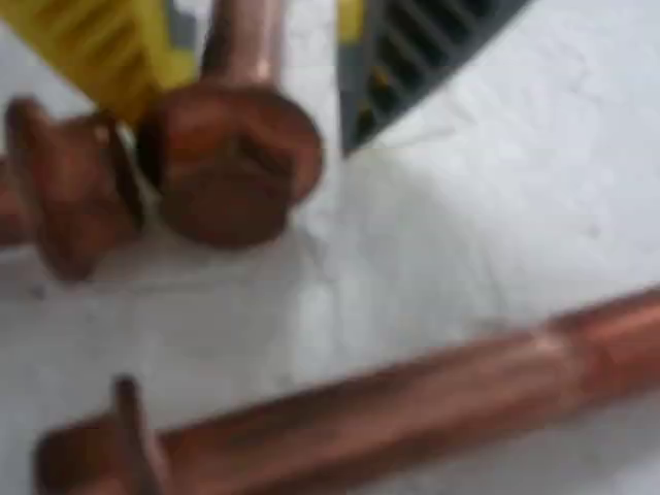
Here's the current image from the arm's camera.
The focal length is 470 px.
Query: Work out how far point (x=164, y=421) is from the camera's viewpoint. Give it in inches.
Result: 5.5 in
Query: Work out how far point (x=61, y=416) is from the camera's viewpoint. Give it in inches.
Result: 5.5 in
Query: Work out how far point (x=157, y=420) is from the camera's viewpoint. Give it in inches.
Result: 5.5 in
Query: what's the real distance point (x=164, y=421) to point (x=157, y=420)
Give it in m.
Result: 0.002 m
